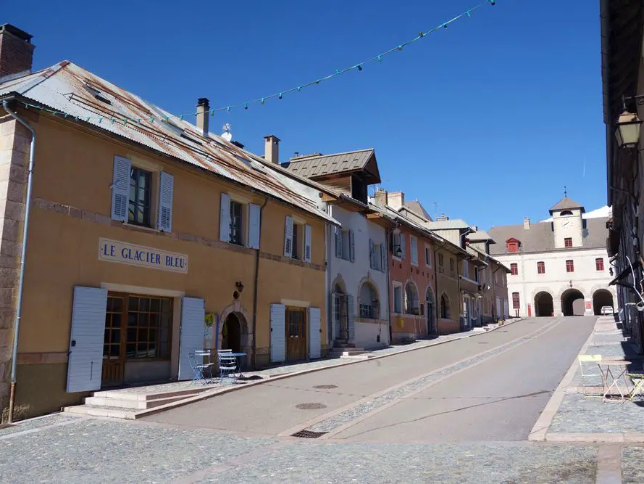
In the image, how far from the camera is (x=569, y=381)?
38.1 feet

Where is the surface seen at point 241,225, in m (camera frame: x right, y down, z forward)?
(-2.31, -0.48, 15.82)

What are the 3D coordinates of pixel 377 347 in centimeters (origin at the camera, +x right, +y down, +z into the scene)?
(236, 449, 2331)

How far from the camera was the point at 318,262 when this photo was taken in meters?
19.6

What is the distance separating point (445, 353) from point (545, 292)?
41784 millimetres

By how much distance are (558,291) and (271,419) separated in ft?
175

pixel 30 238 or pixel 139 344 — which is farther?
pixel 139 344

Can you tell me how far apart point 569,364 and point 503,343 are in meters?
9.01

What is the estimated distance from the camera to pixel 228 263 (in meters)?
14.8

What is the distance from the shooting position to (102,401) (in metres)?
10.2

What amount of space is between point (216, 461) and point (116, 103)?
10.9 metres

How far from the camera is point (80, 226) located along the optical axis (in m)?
10.9

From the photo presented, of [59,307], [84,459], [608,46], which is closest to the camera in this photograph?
[84,459]

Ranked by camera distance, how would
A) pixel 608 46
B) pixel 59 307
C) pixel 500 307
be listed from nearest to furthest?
pixel 608 46
pixel 59 307
pixel 500 307

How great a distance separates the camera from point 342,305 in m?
21.6

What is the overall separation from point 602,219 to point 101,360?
58.6 metres

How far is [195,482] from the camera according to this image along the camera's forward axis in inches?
225

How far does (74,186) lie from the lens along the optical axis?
10.9 m

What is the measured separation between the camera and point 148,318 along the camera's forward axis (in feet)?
41.2

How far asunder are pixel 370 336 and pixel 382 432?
1537 cm

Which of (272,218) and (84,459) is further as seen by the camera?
(272,218)

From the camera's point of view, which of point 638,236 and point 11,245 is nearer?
point 11,245

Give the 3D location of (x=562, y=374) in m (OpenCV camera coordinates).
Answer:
(5.93, 3.25, 13.35)
